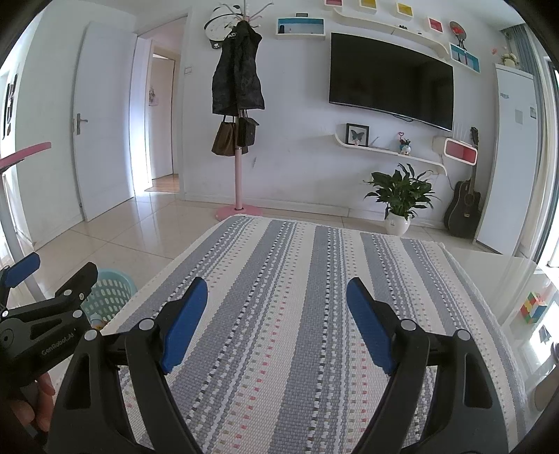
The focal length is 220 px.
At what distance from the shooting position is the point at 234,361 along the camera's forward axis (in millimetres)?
221

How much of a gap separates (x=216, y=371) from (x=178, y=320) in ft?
0.616

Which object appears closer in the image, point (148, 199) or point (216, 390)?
point (216, 390)

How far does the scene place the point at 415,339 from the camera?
0.058 meters

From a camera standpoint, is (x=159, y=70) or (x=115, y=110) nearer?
(x=115, y=110)

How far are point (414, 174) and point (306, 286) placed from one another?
162.4cm

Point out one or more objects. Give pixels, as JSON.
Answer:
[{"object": "multicoloured puzzle cube", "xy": [533, 307]}]

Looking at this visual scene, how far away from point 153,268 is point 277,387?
1.042 m

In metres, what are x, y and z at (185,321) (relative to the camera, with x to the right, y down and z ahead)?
(-0.039, 0.040, 0.079)

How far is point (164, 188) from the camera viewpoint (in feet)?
8.092

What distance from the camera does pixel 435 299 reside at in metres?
0.313

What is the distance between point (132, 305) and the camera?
0.279 meters

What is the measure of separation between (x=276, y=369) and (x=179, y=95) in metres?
2.139

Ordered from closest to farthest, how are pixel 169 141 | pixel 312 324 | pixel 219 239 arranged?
pixel 312 324 < pixel 219 239 < pixel 169 141

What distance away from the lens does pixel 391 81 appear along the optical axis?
3.899 feet

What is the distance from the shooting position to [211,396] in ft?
0.559

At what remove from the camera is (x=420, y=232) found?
1.568 m

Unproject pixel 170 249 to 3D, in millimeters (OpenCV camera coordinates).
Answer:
(-647, 135, 1169)
